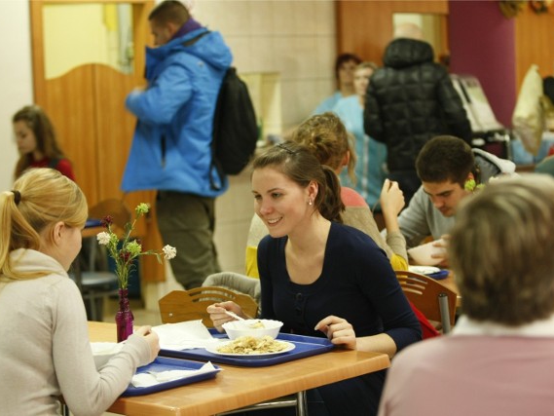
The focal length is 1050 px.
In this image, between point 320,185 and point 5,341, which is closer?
point 5,341

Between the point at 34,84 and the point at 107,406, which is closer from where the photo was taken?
the point at 107,406

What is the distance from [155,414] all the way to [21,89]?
16.3 ft

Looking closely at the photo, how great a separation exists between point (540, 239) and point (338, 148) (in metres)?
2.59

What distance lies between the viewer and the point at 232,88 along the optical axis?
6623 millimetres

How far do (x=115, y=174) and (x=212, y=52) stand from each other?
1550mm

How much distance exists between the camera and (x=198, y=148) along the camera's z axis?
6.56 metres

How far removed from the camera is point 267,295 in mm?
3512

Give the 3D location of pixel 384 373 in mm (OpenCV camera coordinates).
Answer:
(340, 525, 3331)

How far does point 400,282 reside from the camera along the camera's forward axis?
12.9 feet

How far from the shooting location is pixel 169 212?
6.59m

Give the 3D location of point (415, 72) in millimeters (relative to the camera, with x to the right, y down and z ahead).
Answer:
(941, -921, 7151)

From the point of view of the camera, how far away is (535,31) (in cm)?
1244

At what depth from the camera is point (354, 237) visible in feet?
10.8

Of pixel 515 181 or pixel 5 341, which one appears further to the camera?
pixel 5 341

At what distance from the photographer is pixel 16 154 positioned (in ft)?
23.5

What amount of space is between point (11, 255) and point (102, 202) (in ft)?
12.4

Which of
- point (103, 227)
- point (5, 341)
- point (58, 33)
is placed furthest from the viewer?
point (58, 33)

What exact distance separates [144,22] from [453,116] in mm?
2353

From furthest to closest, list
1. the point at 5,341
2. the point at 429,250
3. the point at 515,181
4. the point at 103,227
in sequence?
1. the point at 103,227
2. the point at 429,250
3. the point at 5,341
4. the point at 515,181

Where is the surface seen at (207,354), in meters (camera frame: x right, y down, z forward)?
(-0.20, 0.42, 3.04)

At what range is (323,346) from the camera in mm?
3036

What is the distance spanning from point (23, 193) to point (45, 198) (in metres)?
0.06
